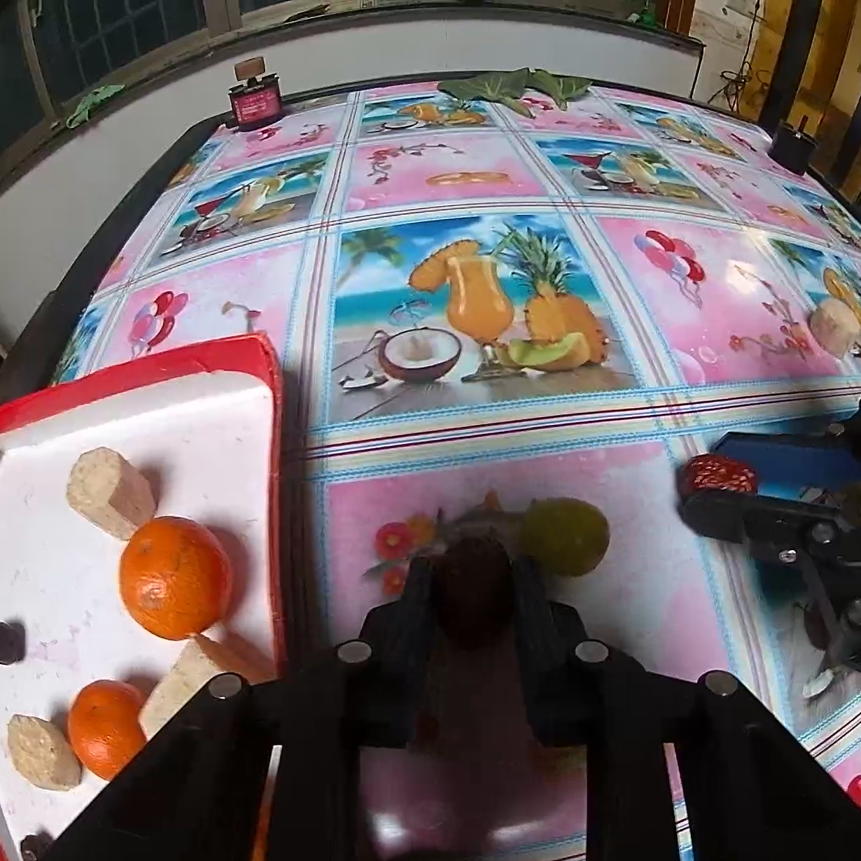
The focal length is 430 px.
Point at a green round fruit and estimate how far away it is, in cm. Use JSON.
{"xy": [564, 535], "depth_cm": 12.0}
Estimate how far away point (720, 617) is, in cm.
12.2
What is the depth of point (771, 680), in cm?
10.9
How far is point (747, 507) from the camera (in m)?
0.109
